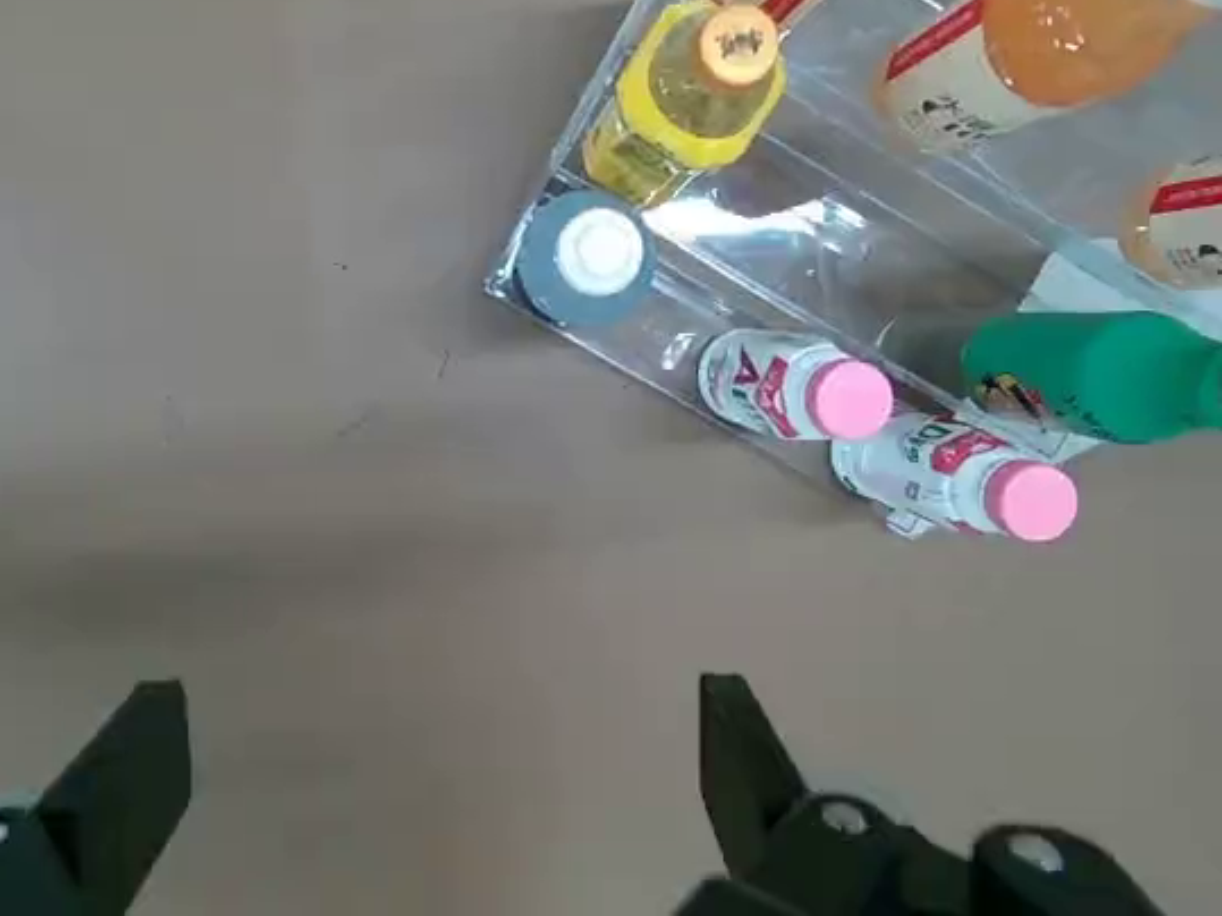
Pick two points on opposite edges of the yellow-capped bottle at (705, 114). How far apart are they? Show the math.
Physical size ≈ 5.8 cm
Edges: (628, 64), (748, 142)
Apparent size = √((748 - 628)² + (142 - 64)²) = 143 px
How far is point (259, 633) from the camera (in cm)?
63.3
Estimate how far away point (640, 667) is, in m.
0.638
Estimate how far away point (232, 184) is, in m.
0.614
